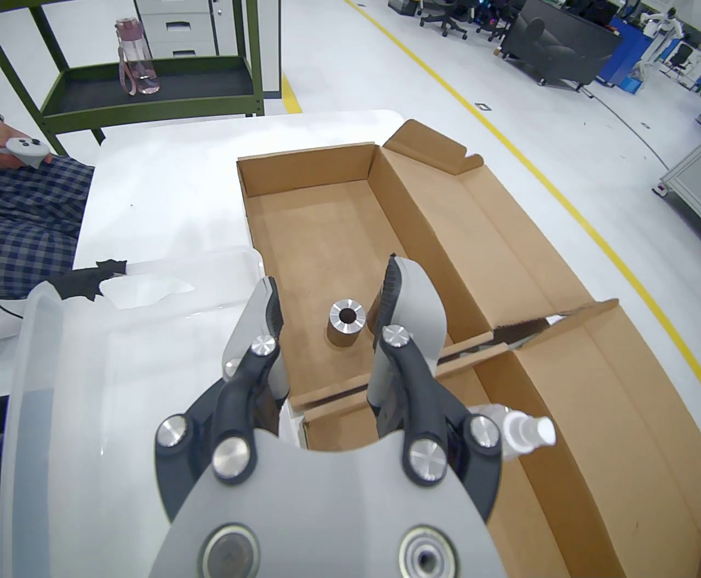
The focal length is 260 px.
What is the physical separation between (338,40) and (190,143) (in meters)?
2.865

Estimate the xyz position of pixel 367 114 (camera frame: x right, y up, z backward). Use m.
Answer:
(0.062, 0.363, -0.567)

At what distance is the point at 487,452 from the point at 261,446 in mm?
56

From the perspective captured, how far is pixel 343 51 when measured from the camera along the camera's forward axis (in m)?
2.302

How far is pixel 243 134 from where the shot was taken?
492 millimetres

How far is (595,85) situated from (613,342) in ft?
16.472

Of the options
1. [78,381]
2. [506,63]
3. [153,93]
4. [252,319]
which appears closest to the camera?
[252,319]

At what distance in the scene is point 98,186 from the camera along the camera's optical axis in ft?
1.310

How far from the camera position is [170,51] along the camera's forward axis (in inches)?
58.34

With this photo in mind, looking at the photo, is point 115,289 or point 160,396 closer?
point 115,289

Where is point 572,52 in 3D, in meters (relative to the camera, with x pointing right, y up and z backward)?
(2.425, 2.335, -2.368)

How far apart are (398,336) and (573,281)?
46.6cm

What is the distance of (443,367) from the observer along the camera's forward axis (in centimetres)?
23.8

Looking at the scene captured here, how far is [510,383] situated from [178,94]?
1213 mm

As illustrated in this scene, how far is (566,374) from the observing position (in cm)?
26.8

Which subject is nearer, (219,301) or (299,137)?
(219,301)

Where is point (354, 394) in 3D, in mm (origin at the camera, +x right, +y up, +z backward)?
(13, -101, -227)

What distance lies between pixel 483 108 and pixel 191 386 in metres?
2.739

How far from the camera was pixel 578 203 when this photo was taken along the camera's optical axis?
156.8cm

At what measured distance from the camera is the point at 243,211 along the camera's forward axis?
400mm

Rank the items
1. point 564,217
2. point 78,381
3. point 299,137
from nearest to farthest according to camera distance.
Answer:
point 78,381 → point 299,137 → point 564,217

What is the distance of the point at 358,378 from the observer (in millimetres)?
231

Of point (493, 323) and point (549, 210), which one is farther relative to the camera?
point (549, 210)
